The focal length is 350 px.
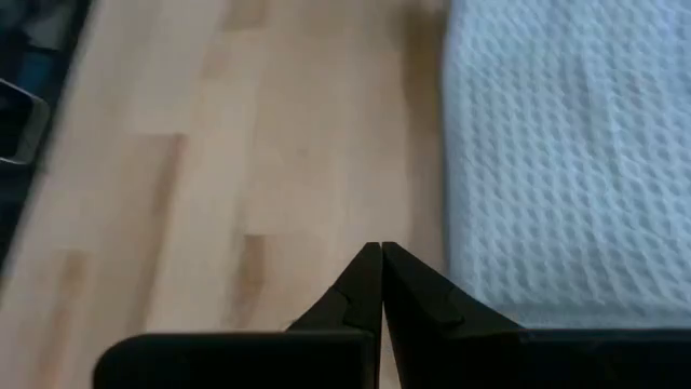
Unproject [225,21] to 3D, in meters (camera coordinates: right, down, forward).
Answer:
(-0.078, -0.110, 0.220)

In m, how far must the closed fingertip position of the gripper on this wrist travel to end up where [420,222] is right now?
0.056

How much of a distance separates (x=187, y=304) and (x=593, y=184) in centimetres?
19.2

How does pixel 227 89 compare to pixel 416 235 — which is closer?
pixel 416 235

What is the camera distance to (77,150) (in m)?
0.210

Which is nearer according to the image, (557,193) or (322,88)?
(557,193)

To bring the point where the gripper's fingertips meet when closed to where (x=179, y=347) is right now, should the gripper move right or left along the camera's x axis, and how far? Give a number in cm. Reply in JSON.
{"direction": "left", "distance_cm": 2.7}

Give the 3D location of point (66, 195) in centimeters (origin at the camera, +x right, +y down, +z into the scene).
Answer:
(-16.3, -0.1, 20.1)

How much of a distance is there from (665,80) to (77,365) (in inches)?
12.01

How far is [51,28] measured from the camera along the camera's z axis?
233 millimetres

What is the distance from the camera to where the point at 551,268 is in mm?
141

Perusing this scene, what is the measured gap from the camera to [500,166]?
6.15 inches

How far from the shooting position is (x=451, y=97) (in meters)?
0.169

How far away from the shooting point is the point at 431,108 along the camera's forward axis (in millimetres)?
176

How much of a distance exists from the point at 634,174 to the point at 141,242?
234 mm

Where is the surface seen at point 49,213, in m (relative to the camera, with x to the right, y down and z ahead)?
(-0.172, 0.010, 0.200)

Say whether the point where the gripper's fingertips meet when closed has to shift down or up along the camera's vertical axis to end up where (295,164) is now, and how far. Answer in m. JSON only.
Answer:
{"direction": "up", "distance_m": 0.035}

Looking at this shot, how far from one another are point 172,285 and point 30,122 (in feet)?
0.449

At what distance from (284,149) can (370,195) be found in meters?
0.053

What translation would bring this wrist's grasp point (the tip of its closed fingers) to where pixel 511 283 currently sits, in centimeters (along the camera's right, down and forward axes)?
(5.5, 1.7, 3.1)

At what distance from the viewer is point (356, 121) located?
0.594 feet

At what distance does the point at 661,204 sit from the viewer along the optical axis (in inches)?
5.55

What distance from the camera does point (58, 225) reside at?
0.196 m

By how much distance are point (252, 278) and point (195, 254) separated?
0.033 m
